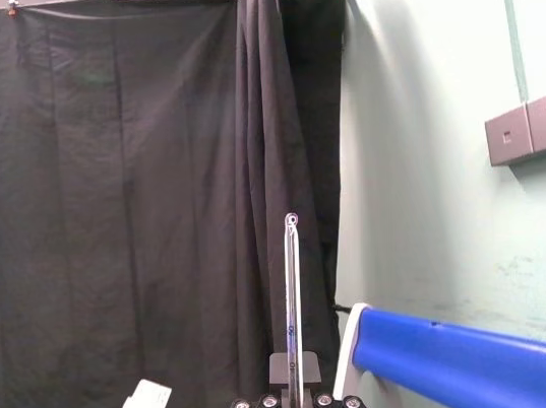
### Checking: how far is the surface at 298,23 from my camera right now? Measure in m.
The surface at 298,23 sits about 1.239 meters away.

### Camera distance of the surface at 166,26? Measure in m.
Approximately 1.249 meters.

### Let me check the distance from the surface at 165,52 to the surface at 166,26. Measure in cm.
Looks like 8.4 centimeters.

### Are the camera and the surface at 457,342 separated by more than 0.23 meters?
Yes.

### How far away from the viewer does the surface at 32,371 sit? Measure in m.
Looks like 1.073 meters.

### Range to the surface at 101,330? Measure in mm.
Roughly 1101 millimeters from the viewpoint.

